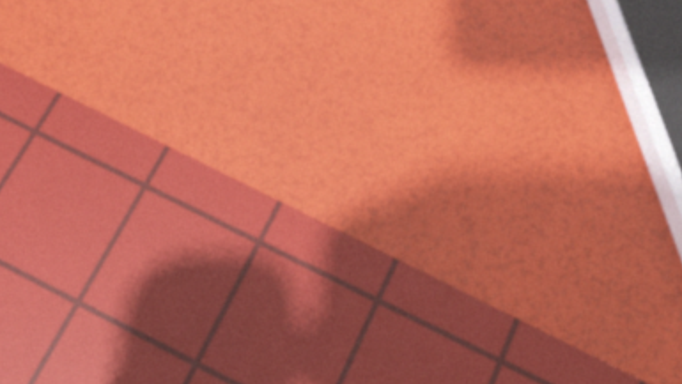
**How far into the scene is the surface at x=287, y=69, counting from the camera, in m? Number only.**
0.137

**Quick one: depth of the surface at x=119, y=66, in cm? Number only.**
13.5

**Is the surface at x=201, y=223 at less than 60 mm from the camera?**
no

